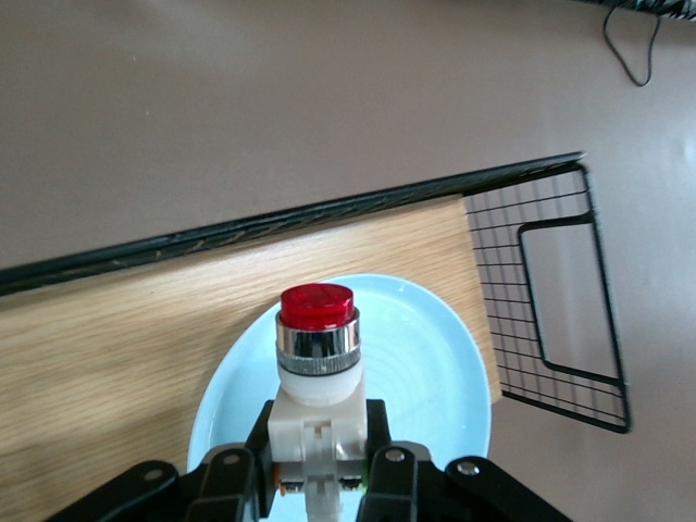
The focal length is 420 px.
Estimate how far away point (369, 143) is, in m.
0.441
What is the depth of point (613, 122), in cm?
63.6
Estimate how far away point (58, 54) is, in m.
0.319
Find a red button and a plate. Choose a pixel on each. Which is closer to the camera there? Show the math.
Red button: at (312, 307), depth: about 13.5 cm
Plate: at (424, 363), depth: about 26.3 cm
Comparison: 13.5 < 26.3
Answer: red button
